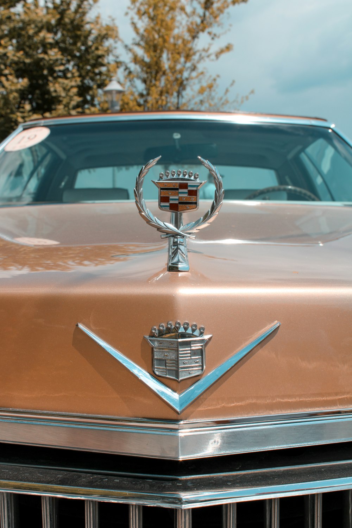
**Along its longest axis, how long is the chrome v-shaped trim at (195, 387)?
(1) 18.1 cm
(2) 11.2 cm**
1

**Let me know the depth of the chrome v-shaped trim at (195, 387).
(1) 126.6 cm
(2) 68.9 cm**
2

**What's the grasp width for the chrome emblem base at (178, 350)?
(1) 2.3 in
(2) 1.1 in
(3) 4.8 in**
1

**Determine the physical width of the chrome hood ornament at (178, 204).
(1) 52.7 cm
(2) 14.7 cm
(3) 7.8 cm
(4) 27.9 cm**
3

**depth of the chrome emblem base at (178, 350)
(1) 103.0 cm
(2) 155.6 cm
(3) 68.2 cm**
3

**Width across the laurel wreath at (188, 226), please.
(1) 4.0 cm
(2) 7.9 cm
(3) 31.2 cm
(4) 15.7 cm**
2

